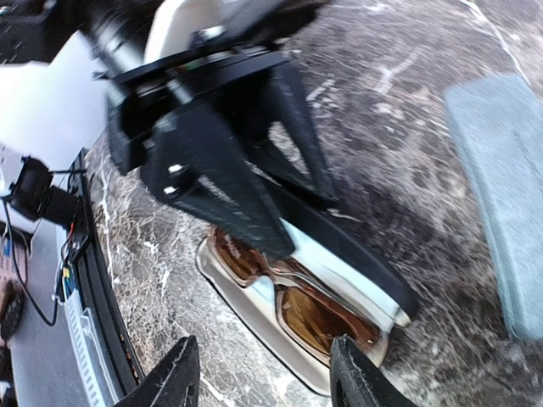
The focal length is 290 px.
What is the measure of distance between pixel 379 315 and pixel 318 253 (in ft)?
0.151

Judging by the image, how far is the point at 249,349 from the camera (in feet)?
0.648

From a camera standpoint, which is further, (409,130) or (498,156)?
(409,130)

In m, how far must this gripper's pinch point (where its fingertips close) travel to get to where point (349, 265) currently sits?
0.060

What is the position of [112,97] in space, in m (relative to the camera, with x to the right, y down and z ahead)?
(-0.060, -0.042, 0.099)

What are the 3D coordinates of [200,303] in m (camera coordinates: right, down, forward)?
(-0.054, 0.086, 0.236)

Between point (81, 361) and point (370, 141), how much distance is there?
1.381 ft

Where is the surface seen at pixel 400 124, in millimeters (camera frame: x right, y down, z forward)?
(107, -62, 203)

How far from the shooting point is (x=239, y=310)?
21.2 cm

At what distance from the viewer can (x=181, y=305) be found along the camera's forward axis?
0.247 metres

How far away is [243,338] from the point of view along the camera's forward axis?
204mm

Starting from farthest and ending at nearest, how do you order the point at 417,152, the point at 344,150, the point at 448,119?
the point at 344,150, the point at 417,152, the point at 448,119

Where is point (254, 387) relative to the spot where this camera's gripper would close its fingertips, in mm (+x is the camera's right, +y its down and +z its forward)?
(-7, 81, 89)

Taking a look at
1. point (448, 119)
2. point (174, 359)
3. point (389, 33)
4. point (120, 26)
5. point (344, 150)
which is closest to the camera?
point (174, 359)

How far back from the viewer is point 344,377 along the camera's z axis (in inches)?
3.10

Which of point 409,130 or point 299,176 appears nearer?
point 299,176

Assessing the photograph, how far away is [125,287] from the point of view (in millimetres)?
300

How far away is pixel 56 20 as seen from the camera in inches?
4.66

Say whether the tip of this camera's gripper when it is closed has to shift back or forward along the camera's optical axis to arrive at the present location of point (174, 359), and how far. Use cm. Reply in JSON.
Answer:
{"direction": "back", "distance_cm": 1.7}

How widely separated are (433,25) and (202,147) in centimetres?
27.5

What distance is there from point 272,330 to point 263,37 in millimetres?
180

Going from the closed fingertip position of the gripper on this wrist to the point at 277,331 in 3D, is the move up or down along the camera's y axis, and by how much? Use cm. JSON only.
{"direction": "down", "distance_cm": 3.7}

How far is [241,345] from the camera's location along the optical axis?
0.663 ft

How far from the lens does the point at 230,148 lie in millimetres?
111

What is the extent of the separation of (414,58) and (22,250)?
0.870 m

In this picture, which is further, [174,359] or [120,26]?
[120,26]

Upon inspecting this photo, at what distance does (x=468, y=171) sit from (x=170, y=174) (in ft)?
0.569
